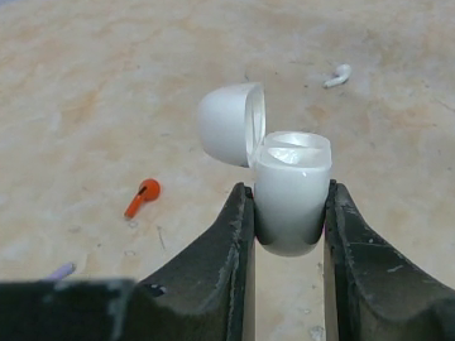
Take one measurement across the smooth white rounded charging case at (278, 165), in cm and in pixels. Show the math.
True size ≈ 4.6 cm
Endpoints: (231, 86), (320, 234)
Size in the image = √((320 - 231)² + (234 - 86)²) = 173 px
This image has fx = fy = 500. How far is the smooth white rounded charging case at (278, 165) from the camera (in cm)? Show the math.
Distance = focal length · true size / size in the image = 500 · 4.6 / 173 = 13.3 cm
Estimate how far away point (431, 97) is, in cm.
43.2
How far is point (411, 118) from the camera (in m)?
0.413
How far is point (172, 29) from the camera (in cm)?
53.5
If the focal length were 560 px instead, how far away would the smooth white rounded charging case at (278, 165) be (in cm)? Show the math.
Distance = focal length · true size / size in the image = 560 · 4.6 / 173 = 14.9 cm
